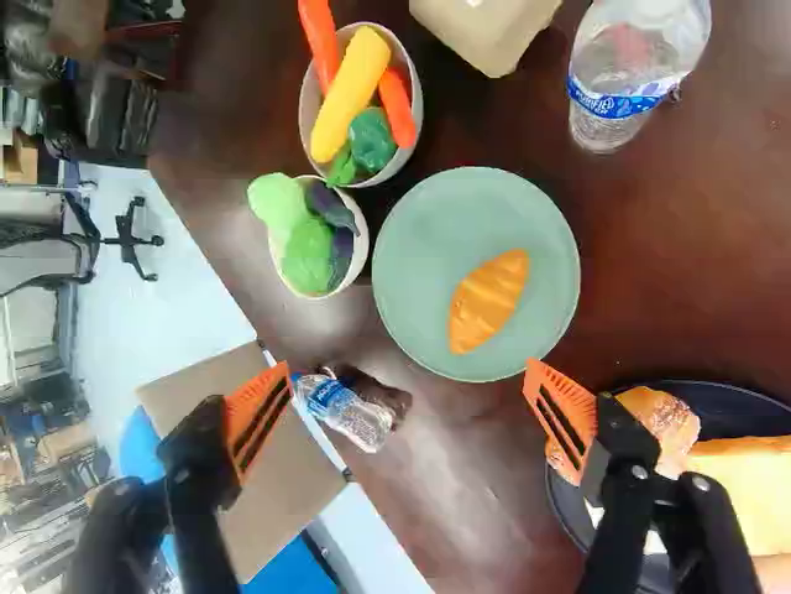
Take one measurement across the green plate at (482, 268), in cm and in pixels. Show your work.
True size ≈ 25.1 cm
Endpoints: (388, 328), (564, 217)
Size in pixels = √((564 - 388)² + (328 - 217)²) = 208 px
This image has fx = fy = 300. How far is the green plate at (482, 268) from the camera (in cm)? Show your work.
Distance = focal length · true size / size in pixels = 300 · 25.1 / 208 = 36.2 cm
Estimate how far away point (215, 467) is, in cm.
11.3
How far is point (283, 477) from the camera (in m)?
0.726
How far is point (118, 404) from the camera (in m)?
3.281
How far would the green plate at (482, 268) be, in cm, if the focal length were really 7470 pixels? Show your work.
Distance = focal length · true size / size in pixels = 7470 · 25.1 / 208 = 901.4 cm
